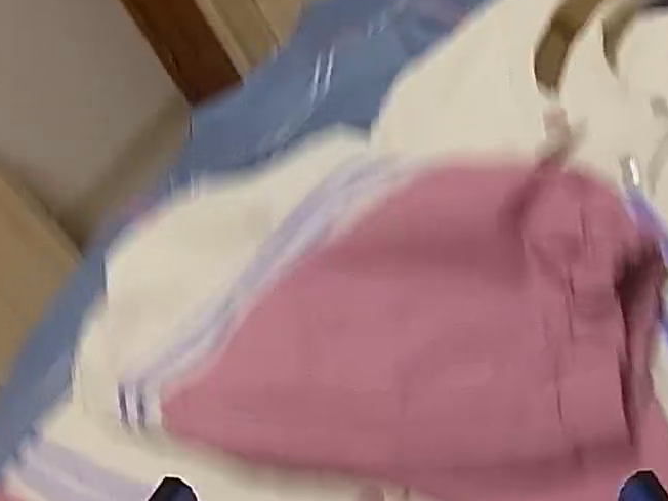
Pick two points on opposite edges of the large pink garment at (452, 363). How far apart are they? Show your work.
Actual size ≈ 14.7 cm
Endpoints: (415, 492), (509, 166)
Size in pixels = sqrt((509 - 415)^2 + (492 - 166)^2) = 339 px
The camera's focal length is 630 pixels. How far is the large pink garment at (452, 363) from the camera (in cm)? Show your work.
Distance from the camera = focal length * actual size / size in pixels = 630 * 14.7 / 339 = 27.3 cm
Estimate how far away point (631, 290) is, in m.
0.259
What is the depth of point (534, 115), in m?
0.364
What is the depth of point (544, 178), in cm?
26.9
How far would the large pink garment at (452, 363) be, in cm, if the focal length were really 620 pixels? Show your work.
Distance from the camera = focal length * actual size / size in pixels = 620 * 14.7 / 339 = 26.9 cm
